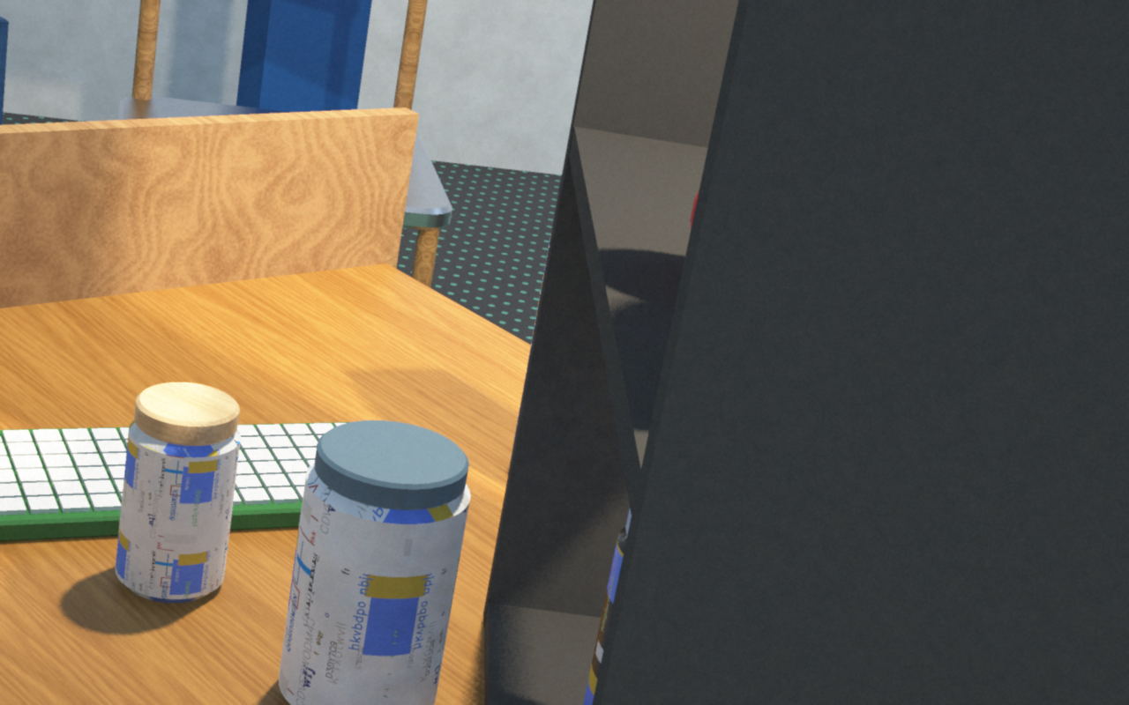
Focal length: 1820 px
between the jar at x=375, y=567 and pixel x=762, y=84 which is further from camera
Options: the jar at x=375, y=567 | pixel x=762, y=84
the jar at x=375, y=567
Pixel x=563, y=639 — depth?
Options: 24.1 cm | 50.6 cm | 223.3 cm | 106.3 cm
106.3 cm
Report the depth value at pixel x=189, y=539.
Options: 103.8 cm | 54.8 cm
103.8 cm
the depth at pixel x=419, y=675?
Options: 146.7 cm | 96.3 cm
96.3 cm
What's the camera's distance to pixel x=509, y=242?
Options: 713.2 cm | 381.3 cm | 1334.2 cm
381.3 cm
How far back from the lens is pixel x=785, y=446?
Options: 13.8 cm | 55.6 cm | 27.7 cm
55.6 cm
From this vantage point, how far off is pixel x=264, y=604?
Options: 174.3 cm | 107.5 cm | 282.8 cm
107.5 cm
